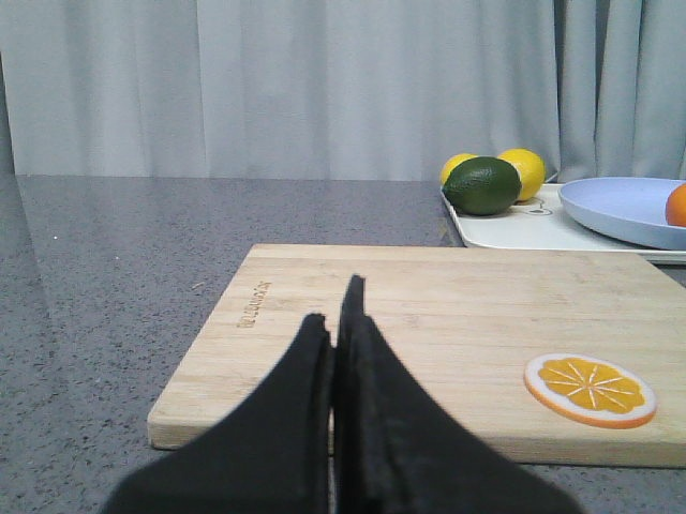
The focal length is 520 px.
> I'm trying to figure out if pixel (283,43) or pixel (390,379) is closer to the camera. Which?
pixel (390,379)
> I'm trying to figure out if pixel (115,260) or pixel (293,171) is closer to the camera. Which?
pixel (115,260)
> I'm trying to figure out if pixel (46,441) or pixel (314,189) is closer to the camera. Which?
pixel (46,441)
> How much distance lies between pixel (390,379) and pixel (293,171), point to point? Round it.
28 inches
> Camera distance of pixel (103,24)? Round it.
29 inches
> Give an estimate of the distance between pixel (314,189) and pixel (115,260). Round it.
13 inches
